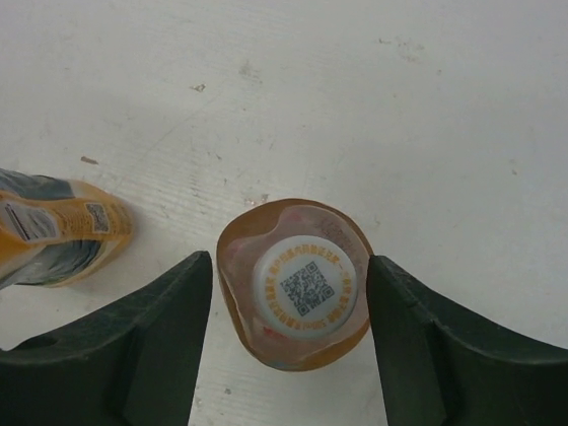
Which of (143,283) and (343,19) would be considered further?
(343,19)

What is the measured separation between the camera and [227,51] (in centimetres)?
32.2

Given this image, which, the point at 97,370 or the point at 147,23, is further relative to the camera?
the point at 147,23

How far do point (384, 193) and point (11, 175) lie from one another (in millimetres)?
225

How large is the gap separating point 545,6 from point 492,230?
18.4 centimetres

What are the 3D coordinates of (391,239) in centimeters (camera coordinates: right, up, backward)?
(7.6, -1.9, -31.0)

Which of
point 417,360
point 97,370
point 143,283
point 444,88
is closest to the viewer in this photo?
point 97,370

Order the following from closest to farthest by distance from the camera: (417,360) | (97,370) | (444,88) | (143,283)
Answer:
(97,370) → (417,360) → (143,283) → (444,88)

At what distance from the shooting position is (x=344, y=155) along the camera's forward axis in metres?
0.316

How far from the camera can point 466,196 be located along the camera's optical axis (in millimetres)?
314

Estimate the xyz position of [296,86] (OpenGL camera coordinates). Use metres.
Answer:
(0.009, 0.092, -0.320)

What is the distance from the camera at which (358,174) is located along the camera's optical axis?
1.031ft

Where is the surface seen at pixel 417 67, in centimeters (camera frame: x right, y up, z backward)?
(10.0, 10.9, -32.4)

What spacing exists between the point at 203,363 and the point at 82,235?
128 millimetres

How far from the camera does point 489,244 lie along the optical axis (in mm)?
311

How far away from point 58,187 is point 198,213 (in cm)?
10.1

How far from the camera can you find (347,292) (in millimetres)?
125

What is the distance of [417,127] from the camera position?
319 mm

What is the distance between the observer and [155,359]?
90 millimetres

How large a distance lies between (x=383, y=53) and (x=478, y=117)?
85mm

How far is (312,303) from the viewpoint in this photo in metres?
0.123

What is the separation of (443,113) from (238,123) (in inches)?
5.94

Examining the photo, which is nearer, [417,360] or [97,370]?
[97,370]
